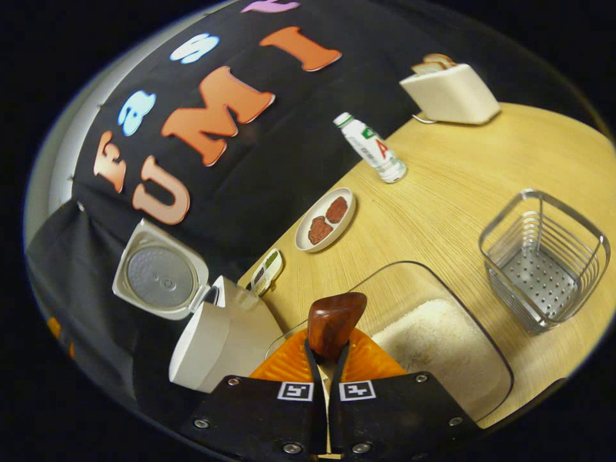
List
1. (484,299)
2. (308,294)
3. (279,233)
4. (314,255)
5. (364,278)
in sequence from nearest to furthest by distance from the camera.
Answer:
(484,299) → (364,278) → (308,294) → (314,255) → (279,233)

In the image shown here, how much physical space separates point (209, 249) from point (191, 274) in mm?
464

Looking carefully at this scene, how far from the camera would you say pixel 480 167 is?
24.6 cm

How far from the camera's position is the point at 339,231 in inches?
18.09

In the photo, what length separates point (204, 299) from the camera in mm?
450

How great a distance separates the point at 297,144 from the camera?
65.1cm

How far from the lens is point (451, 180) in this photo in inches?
11.54

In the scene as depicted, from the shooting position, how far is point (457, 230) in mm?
234

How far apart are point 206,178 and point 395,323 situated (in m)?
0.760

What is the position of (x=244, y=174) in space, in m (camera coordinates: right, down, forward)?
(-0.232, -0.227, 0.697)

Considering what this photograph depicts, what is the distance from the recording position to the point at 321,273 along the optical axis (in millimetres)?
441

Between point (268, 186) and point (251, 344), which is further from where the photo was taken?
point (268, 186)

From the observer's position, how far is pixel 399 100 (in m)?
0.553

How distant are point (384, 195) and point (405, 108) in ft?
1.565

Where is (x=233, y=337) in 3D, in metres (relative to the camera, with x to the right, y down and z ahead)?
(-0.109, 0.168, 0.242)

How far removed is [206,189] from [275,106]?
42.2 cm

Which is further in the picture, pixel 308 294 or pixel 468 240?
pixel 308 294

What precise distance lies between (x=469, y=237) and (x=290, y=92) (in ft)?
2.222

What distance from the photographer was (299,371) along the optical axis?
0.078 metres

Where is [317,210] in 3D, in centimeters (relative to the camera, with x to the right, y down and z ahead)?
(3.0, -6.9, 62.3)

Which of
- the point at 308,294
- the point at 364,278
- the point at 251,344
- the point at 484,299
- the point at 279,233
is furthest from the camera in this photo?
the point at 279,233

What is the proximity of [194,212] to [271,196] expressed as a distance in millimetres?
334

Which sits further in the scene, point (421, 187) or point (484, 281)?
point (421, 187)
